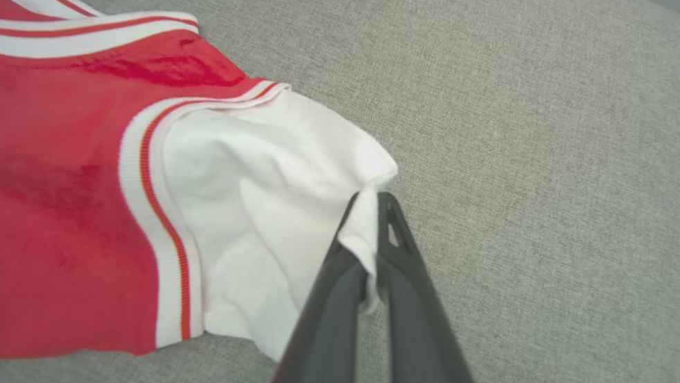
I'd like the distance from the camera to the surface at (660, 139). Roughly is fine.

19 centimeters

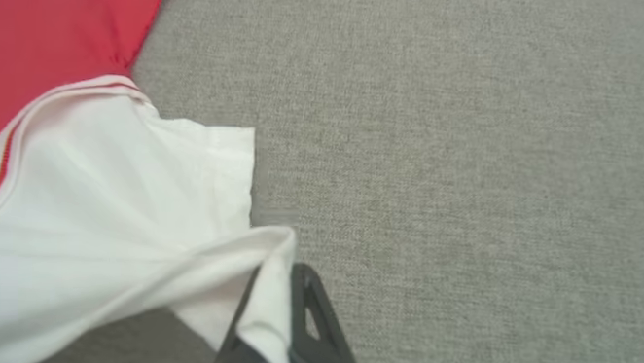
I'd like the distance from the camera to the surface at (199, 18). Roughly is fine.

24 centimeters

